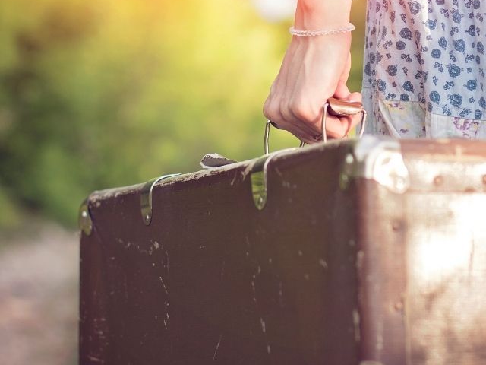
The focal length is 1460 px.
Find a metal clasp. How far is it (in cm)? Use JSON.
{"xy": [148, 196], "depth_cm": 141.6}
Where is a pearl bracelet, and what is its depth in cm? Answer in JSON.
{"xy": [321, 30], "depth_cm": 137.5}
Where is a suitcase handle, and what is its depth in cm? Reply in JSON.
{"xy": [326, 109], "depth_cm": 131.7}
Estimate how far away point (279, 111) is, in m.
1.37
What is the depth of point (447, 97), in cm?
134.8
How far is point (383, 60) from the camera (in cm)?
140.6
